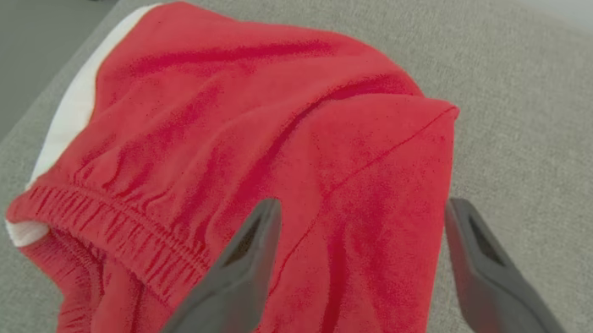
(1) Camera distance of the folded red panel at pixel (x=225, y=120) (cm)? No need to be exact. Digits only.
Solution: 15
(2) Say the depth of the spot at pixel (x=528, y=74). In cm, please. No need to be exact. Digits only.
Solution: 20
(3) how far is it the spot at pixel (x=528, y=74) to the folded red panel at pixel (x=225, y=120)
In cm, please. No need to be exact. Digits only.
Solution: 15
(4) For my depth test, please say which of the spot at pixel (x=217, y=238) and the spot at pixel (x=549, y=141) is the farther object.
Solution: spot at pixel (x=549, y=141)
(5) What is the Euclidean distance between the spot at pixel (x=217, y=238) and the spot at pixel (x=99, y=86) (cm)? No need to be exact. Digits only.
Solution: 8
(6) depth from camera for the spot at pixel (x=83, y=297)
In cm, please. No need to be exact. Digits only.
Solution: 15
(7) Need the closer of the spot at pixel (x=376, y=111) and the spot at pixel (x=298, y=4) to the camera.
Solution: spot at pixel (x=376, y=111)
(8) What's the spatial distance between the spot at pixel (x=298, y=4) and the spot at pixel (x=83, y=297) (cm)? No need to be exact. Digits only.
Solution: 17
